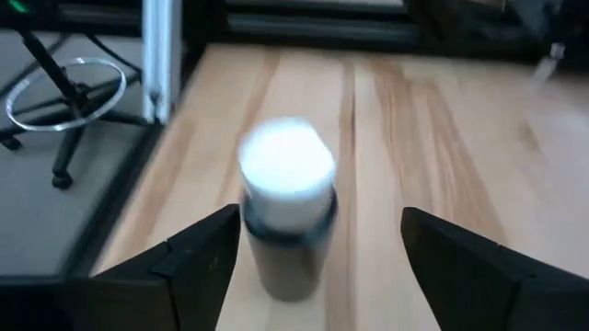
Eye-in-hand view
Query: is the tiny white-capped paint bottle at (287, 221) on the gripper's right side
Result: No.
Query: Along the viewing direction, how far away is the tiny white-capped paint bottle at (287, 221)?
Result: 88 millimeters.
